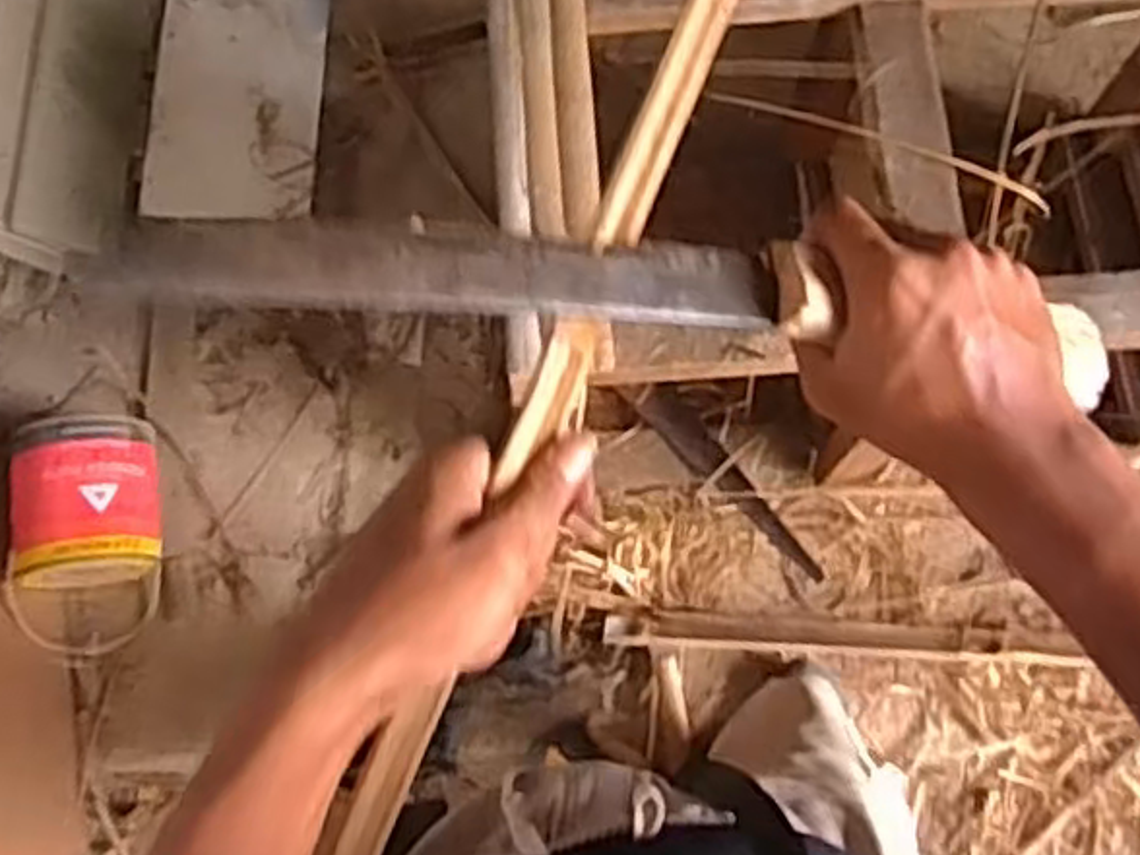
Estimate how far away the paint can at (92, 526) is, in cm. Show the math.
Edges: (79, 418), (78, 664)
Actual size: about 27.3 cm
Size in the image = sqrt((79 - 78)^2 + (664 - 418)^2) = 246 px
Focal length: about 1230 px
Depth = focal length * actual size / size in the image = 1230 * 27.3 / 246 = 136.5 cm
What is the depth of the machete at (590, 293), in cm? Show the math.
Edges: (72, 254), (1102, 358)
Actual size: about 37.6 cm
Size in the image = sqrt((1102 - 72)^2 + (358 - 254)^2) = 1035 px
Depth = focal length * actual size / size in the image = 1230 * 37.6 / 1035 = 44.7 cm
